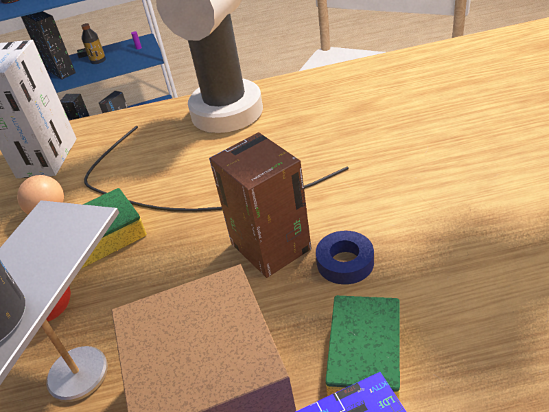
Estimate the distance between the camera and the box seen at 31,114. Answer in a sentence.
The box seen at 31,114 is at a depth of 75.5 cm.
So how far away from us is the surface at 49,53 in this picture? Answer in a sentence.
Along the camera's viewing axis, the surface at 49,53 is 203.5 cm out.
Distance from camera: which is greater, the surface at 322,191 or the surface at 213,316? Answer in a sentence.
In terms of distance to the camera, between the surface at 322,191 and the surface at 213,316 the larger belongs to the surface at 322,191.
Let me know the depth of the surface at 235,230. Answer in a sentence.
In camera coordinates, the surface at 235,230 has a depth of 61.6 cm.
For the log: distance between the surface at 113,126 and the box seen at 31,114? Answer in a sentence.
The surface at 113,126 and the box seen at 31,114 sit about 15.8 cm from each other.
